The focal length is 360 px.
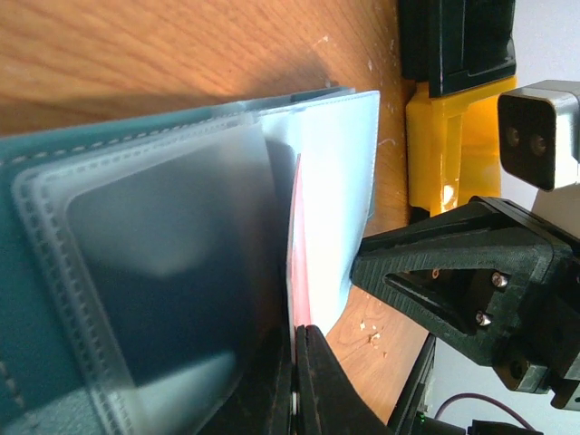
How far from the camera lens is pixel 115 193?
59mm

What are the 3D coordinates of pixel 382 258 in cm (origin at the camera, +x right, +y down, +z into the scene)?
(4.4, 1.8, 16.2)

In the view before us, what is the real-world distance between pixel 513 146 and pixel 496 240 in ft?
0.174

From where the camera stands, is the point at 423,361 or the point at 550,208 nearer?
the point at 550,208

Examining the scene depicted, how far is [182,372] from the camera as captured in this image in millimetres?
77

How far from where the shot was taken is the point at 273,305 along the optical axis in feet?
0.347

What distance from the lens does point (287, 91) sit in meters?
0.124

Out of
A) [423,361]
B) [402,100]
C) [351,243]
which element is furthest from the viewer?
[423,361]

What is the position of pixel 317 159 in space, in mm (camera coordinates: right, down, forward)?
(10, -19, 114)

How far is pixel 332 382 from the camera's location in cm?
6.3

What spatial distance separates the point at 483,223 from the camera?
17.5 centimetres

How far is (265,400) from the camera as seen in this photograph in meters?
0.059

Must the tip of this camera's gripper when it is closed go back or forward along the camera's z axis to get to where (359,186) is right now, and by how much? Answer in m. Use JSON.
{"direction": "forward", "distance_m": 0.048}

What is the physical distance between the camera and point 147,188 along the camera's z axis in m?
0.065

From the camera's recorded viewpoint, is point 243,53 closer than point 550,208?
Yes

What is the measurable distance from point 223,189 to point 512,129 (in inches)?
6.10

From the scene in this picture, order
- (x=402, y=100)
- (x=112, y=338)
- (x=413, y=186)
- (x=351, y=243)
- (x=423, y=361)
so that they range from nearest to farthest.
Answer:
(x=112, y=338) < (x=351, y=243) < (x=402, y=100) < (x=413, y=186) < (x=423, y=361)

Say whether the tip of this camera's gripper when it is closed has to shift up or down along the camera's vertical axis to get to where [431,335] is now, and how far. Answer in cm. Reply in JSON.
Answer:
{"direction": "down", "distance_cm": 18.3}

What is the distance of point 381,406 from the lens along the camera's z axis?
30.9cm

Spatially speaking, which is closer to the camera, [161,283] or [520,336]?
[161,283]

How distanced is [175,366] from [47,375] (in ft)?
0.085

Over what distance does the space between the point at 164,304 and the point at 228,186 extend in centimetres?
3.0

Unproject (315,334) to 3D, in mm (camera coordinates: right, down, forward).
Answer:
(7, 28, 84)

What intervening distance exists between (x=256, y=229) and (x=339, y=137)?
4.7 cm

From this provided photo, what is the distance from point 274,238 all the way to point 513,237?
0.113 meters

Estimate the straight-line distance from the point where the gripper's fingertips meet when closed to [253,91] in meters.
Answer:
0.074

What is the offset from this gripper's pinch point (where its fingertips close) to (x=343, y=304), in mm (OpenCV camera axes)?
(25, 5, 71)
